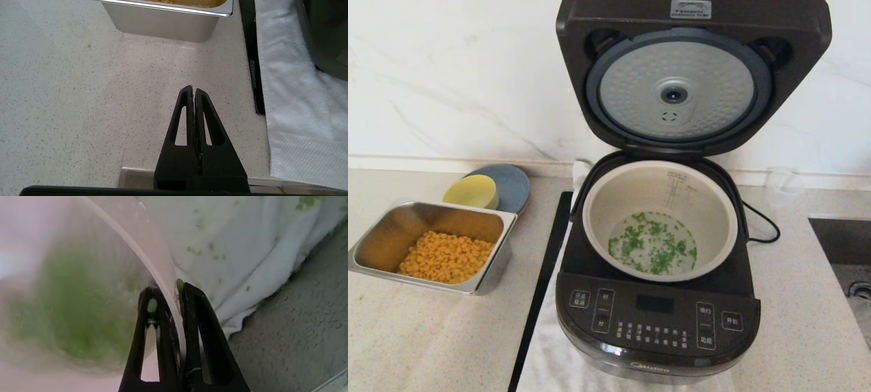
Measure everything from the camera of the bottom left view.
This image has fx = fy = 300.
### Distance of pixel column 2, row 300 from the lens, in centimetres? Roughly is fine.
14 centimetres

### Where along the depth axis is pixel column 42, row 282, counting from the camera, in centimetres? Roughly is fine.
15 centimetres

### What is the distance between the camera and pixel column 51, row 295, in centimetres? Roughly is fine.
15 centimetres

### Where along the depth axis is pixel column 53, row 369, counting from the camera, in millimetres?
153 millimetres

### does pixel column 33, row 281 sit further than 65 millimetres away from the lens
Yes

